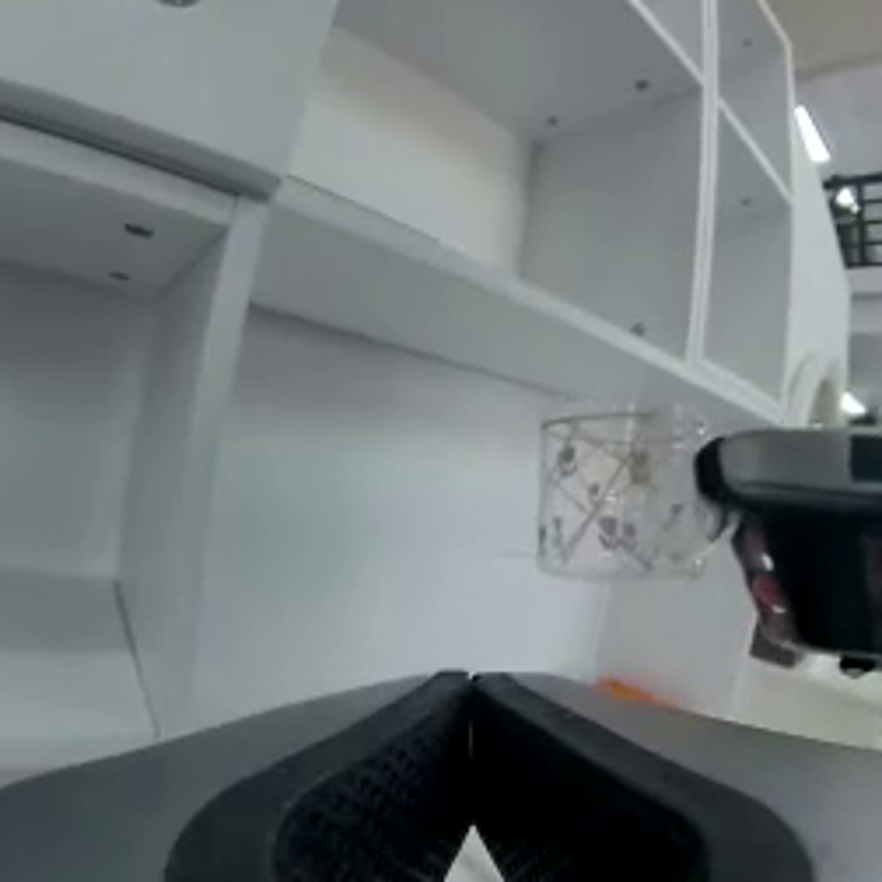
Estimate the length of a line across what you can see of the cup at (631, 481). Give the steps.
Actual size ≈ 7.2 cm
Edges: (631, 411), (631, 575)
Apparent size = 575 − 411 = 164 px
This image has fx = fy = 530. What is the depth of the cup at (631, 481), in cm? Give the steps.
Distance = focal length × actual size ÷ apparent size = 530 × 7.2 ÷ 164 = 23.3 cm
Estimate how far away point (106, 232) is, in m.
0.236
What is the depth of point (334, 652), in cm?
52.9
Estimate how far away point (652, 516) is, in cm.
21.9
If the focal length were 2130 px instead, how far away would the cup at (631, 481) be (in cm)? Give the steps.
Distance = focal length × actual size ÷ apparent size = 2130 × 7.2 ÷ 164 = 93.5 cm
